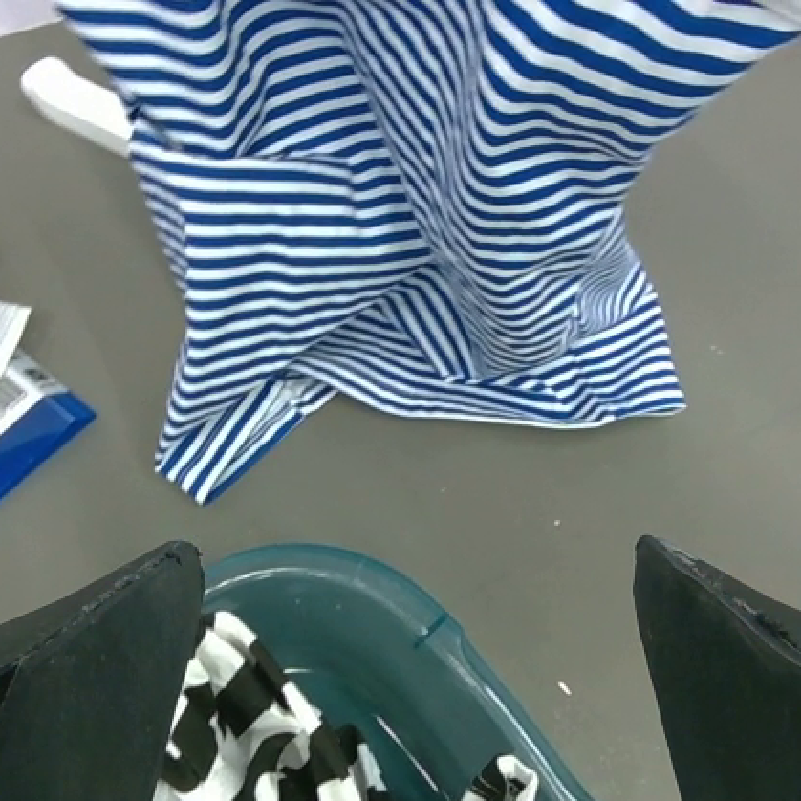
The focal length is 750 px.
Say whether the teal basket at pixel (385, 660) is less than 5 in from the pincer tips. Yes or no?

no

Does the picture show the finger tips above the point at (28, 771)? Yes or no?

Yes.

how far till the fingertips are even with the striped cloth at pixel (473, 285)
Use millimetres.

The striped cloth at pixel (473, 285): 179 mm.

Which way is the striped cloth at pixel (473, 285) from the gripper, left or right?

That's right.

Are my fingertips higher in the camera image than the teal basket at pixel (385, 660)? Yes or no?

Yes.

